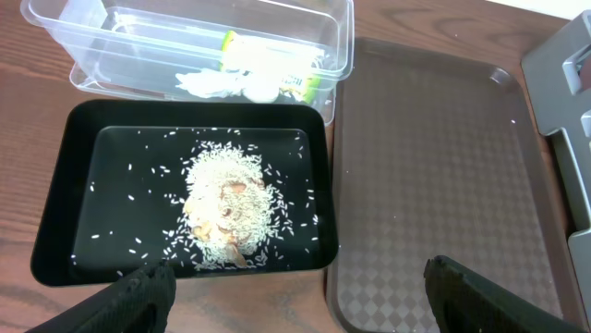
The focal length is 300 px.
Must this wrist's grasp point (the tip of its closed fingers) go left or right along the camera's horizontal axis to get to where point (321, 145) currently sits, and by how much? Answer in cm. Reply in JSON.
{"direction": "right", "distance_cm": 2.9}

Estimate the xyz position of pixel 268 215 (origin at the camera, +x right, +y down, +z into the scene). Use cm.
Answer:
(-3.3, 5.4, 33.6)

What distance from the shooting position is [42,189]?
31.3 cm

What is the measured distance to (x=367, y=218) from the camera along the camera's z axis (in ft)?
1.170

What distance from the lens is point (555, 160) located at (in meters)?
0.438

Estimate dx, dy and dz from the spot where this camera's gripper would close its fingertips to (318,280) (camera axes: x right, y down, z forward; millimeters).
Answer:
(23, 88, 227)

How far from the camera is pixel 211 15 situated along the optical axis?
0.418 meters

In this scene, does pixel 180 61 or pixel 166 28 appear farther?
pixel 166 28

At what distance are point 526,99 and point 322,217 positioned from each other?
0.406 m

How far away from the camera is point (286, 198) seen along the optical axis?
1.145ft

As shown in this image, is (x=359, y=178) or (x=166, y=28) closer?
(x=359, y=178)

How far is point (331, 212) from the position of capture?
32.0 cm

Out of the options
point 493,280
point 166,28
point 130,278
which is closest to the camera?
point 130,278

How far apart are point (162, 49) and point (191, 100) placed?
0.086 metres

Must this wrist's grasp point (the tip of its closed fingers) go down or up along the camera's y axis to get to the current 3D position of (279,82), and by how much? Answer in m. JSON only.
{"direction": "up", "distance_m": 0.129}

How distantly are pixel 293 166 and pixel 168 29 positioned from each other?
26.9cm

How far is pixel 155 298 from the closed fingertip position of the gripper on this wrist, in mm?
41

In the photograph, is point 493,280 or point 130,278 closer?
point 130,278

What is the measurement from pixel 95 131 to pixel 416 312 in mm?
411

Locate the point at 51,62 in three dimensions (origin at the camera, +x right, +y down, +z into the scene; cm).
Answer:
(-31.3, -13.3, 37.6)

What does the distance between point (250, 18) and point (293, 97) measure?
138 millimetres

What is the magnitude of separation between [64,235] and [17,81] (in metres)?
0.215

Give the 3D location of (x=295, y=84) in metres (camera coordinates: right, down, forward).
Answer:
(-0.002, -0.091, 0.330)

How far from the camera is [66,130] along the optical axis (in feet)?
0.979

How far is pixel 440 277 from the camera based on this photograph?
0.088 m

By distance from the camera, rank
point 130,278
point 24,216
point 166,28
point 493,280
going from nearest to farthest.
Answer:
point 130,278 < point 24,216 < point 493,280 < point 166,28

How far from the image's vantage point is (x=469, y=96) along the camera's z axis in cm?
46.1
